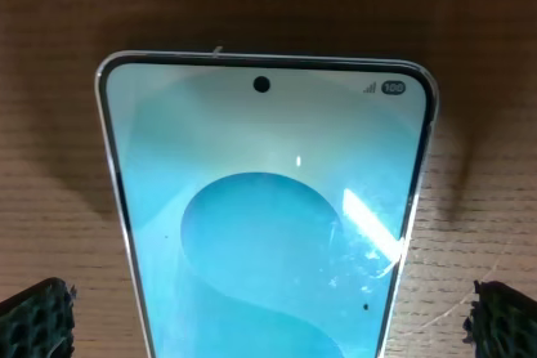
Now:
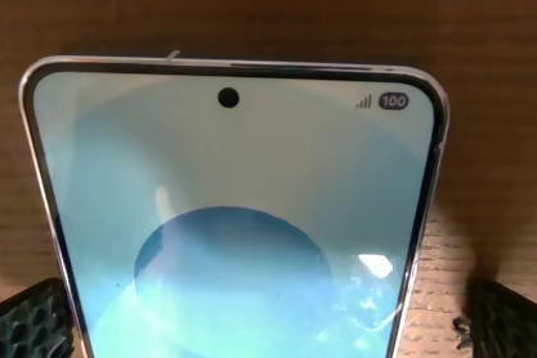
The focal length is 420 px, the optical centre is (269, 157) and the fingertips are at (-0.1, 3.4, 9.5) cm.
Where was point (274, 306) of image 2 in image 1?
[291, 255]
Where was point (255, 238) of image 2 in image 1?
[279, 199]
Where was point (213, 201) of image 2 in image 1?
[246, 167]
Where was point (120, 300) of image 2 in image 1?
[167, 249]
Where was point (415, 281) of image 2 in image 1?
[412, 239]
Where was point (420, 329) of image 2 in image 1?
[417, 281]
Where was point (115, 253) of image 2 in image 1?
[165, 211]
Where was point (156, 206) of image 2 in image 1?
[200, 172]
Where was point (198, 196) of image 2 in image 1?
[235, 163]
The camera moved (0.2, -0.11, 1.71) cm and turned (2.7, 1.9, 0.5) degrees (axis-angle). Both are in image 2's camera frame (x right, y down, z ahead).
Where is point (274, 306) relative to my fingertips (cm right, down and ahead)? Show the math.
In image 1: (291, 255)
Lens distortion: small
Without the rotation = (291, 255) rotated by (-2.7, -1.9, -0.5) degrees = (278, 276)
Parallax in y = 276 - 306 = -30 px
Pixels from centre = 276 - 157 = 119 px
Depth = (focal length × move down - pixels from centre × move ahead) / parallax = (420 × (-0.11) - 119 × 1.71) / (-30) = (-46.2 - 203.49) / (-30) = -249.69 / (-30) = 8.3 cm
Right of the camera = (x - centre x) × depth / focal length = (274 - 269) × 8.3 / 420 = 0.1 cm
Down from the camera = (y - centre y) × depth / focal length = (306 - 157) × 8.3 / 420 = 2.9 cm
From the fingertips = (right, down, depth) - fingertips = (0.1, 2.9, 8.3) - (-0.1, 3.4, 9.5) = (0.2, -0.5, -1.2) cm
Between the fingers? yes
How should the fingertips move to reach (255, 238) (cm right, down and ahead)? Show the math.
In image 1: (279, 199)
Lens distortion: small
Without the rotation = (279, 199) rotated by (-2.7, -1.9, -0.5) degrees = (266, 219)
Parallax in y = 219 - 238 = -19 px
Pixels from centre = 219 - 157 = 62 px
Depth = (focal length × move down - pixels from centre × move ahead) / parallax = (420 × (-0.11) - 62 × 1.71) / (-19) = (-46.2 - 106.02) / (-19) = -152.22 / (-19) = 8.0 cm
Right of the camera = (x - centre x) × depth / focal length = (255 - 269) × 8.0 / 420 = -0.3 cm
Down from the camera = (y - centre y) × depth / focal length = (238 - 157) × 8.0 / 420 = 1.5 cm
From the fingertips = (right, down, depth) - fingertips = (-0.3, 1.5, 8.0) - (-0.1, 3.4, 9.5) = (-0.2, -1.9, -1.5) cm
Between the fingers? no
